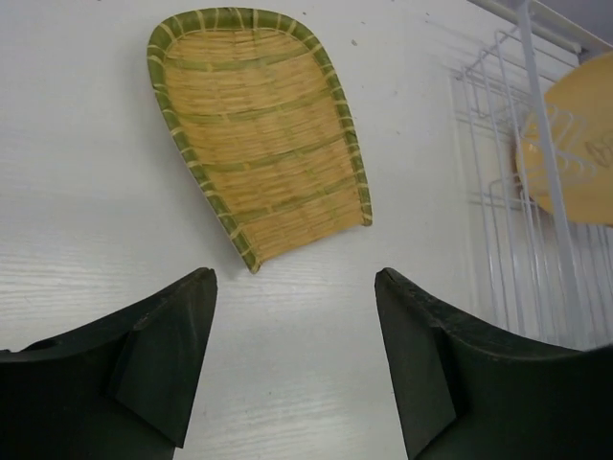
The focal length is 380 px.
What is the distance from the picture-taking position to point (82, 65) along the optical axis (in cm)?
27.4

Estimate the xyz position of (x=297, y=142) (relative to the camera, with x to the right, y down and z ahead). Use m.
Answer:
(-0.011, -0.083, 0.336)

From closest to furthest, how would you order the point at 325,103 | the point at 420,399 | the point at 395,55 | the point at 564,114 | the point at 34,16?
the point at 420,399 < the point at 34,16 < the point at 325,103 < the point at 395,55 < the point at 564,114

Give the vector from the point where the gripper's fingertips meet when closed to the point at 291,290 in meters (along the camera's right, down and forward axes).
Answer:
(-0.009, 0.030, 0.168)

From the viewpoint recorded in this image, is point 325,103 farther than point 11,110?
Yes

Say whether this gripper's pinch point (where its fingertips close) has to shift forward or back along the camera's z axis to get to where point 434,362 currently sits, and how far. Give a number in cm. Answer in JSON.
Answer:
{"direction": "back", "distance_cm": 6.2}

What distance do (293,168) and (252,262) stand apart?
98 mm

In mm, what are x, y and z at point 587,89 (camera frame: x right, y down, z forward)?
(339, -178, 452)

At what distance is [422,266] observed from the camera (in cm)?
39.4

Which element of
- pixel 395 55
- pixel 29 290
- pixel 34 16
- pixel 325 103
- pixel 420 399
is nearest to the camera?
pixel 420 399

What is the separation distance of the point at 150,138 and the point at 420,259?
28.0 centimetres

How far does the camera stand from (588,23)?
628mm

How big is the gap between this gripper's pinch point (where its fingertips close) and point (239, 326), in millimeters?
158

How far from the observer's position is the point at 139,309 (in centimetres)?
10.0

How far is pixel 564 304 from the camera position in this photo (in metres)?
0.51

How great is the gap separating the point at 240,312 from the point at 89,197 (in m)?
0.14

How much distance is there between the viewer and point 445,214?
427 mm

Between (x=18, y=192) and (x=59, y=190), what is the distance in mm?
22

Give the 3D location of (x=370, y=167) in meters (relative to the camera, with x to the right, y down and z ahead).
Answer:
(0.063, -0.070, 0.387)

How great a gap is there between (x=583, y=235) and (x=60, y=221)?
0.67 metres

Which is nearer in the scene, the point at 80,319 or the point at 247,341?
the point at 80,319

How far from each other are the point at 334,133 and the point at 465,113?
0.24 metres

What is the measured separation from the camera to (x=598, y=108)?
0.45 metres

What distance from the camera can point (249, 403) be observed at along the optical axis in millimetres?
282

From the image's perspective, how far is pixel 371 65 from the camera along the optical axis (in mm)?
419

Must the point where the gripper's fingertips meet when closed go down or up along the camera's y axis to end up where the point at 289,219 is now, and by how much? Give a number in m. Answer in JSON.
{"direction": "up", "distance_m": 0.029}
